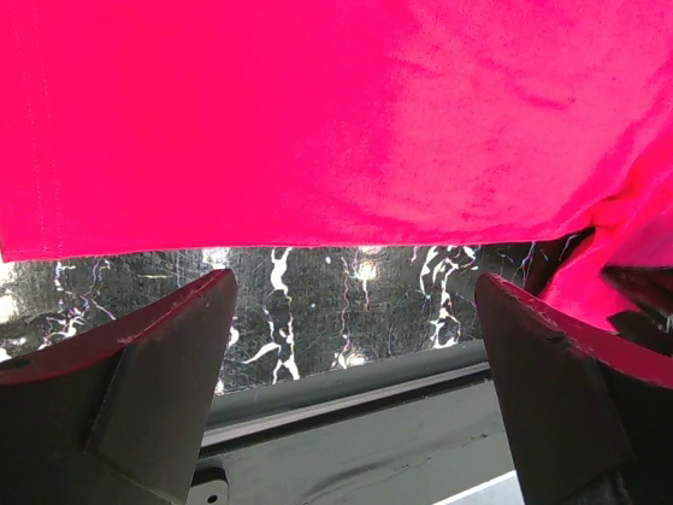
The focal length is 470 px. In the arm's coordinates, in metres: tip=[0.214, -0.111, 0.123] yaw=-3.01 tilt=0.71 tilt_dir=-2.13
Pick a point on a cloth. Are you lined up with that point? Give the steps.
Cloth: pixel (202, 86)
Going straight down, the gripper lands at: (256, 196)
Offset right in the picture ≈ -0.021 m
Offset up in the picture ≈ 0.053 m
Picture right, in the arm's axes = (cos(yaw), sin(yaw)) = (cos(-3.01), sin(-3.01)) = (-0.991, -0.131)
Picture up, in the arm's axes = (-sin(yaw), cos(yaw)) = (0.131, -0.991)
Move = offset right × picture right + offset up × picture up = -0.021 × (-0.991, -0.131) + 0.053 × (0.131, -0.991) = (0.028, -0.050) m
Goal = tip + move = (0.214, -0.111) + (0.028, -0.050) = (0.242, -0.161) m
Distance to move = √(0.028² + (-0.050)²) = 0.057 m
Lined up (within 0.02 m)? 0.057 ≥ 0.02, so no
